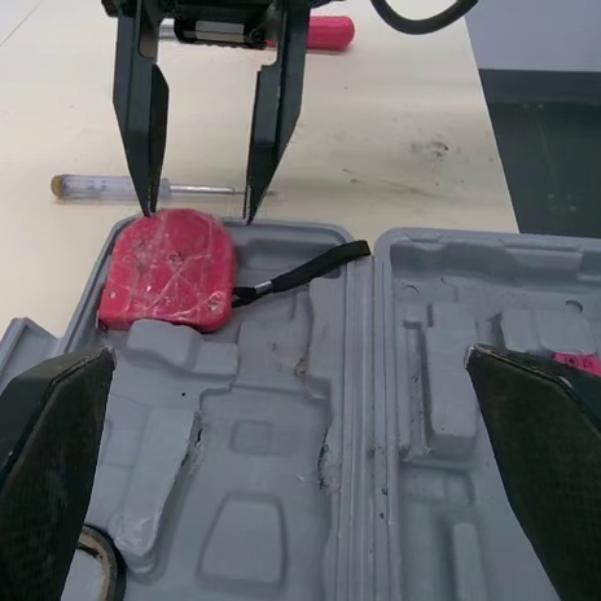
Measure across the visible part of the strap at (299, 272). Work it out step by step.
Physical span ~ 6.6 cm
Endpoints: (232, 301), (368, 244)
Apparent span = sqrt((368 - 232)**2 + (301 - 244)**2) = 147 px
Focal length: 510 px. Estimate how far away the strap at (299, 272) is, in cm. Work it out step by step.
Depth = focal length * physical span / apparent span = 510 * 6.6 / 147 = 22.9 cm
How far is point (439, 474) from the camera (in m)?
0.172
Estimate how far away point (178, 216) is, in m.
0.243
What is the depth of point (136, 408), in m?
0.202
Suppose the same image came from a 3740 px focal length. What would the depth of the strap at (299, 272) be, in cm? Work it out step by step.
Depth = focal length * physical span / apparent span = 3740 * 6.6 / 147 = 167.9 cm
